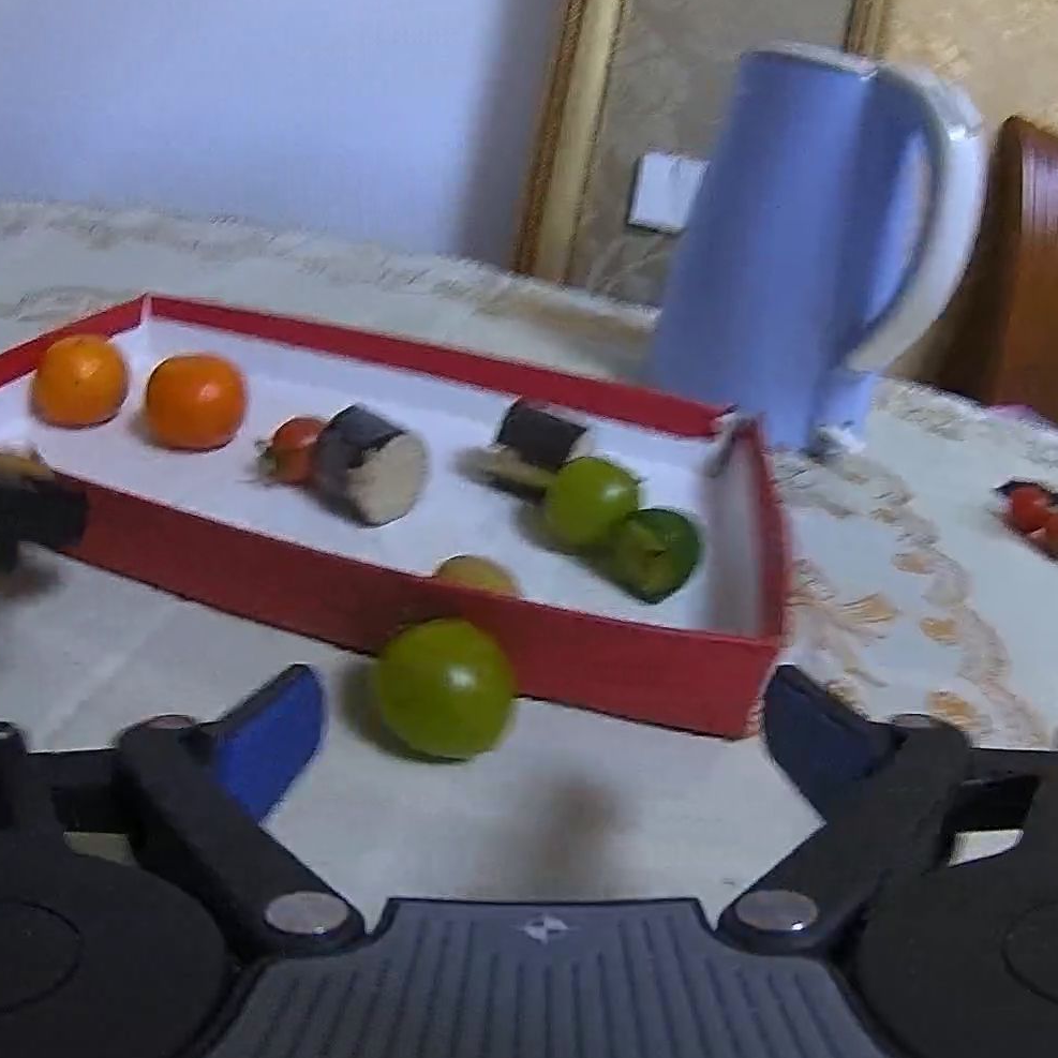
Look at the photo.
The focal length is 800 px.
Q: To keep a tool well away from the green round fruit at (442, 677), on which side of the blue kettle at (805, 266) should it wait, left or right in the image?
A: right
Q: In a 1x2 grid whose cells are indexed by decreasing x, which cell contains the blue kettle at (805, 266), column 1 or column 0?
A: column 0
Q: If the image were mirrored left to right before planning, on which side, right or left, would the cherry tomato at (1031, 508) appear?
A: left
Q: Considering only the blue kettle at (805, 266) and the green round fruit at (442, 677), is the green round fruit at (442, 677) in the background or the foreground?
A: the foreground
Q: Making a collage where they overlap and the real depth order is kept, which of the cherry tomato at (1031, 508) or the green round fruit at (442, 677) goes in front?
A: the green round fruit
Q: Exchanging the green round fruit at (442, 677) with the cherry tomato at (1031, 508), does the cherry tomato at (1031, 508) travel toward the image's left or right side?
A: left
